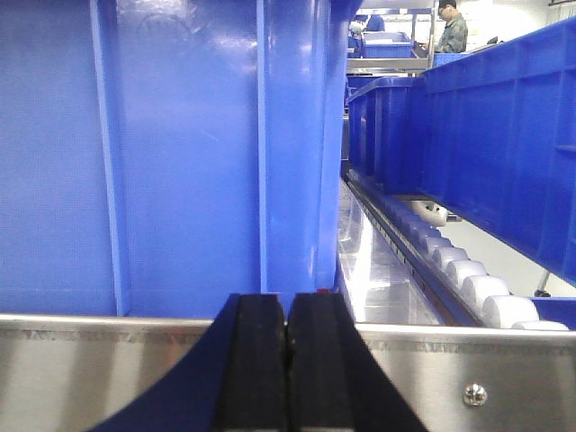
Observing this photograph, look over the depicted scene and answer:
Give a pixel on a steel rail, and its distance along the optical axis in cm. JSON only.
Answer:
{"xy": [468, 378], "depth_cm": 19.3}

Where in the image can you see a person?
[450,28]

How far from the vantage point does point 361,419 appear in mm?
66

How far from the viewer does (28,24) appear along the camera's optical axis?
19.9cm

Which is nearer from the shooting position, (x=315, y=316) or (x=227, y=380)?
(x=227, y=380)

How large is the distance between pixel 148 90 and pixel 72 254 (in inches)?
3.56

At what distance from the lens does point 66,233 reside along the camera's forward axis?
8.49 inches

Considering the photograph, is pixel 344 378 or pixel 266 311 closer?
pixel 344 378

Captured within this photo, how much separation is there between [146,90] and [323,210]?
104mm

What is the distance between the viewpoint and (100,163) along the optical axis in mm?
201

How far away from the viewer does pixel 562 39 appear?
0.296 meters

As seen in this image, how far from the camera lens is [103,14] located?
190mm

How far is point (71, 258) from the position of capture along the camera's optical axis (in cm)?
22.0

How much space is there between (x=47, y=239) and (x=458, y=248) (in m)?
0.342

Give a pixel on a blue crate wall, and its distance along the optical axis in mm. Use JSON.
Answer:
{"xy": [180, 153], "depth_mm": 200}

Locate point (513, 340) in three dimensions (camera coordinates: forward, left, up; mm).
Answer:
(195, -103, -63)

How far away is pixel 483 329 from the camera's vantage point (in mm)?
192

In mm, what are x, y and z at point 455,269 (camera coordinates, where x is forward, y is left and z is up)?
(319, -127, -53)

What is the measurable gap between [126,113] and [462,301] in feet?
0.791

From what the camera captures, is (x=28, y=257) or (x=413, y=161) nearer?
(x=28, y=257)
